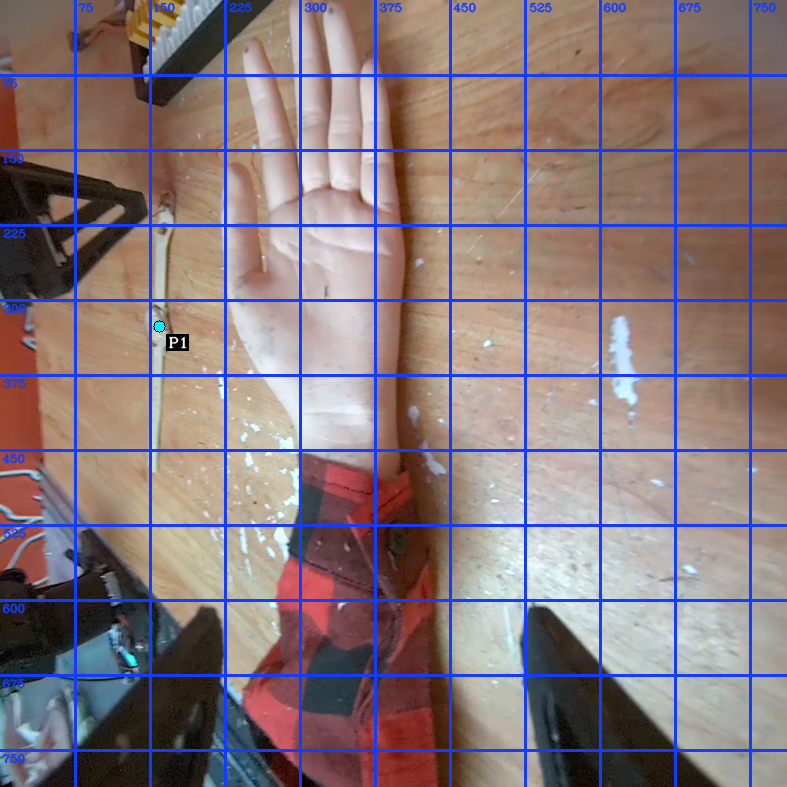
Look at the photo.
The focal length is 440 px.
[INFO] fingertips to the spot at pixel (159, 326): 34.0 cm
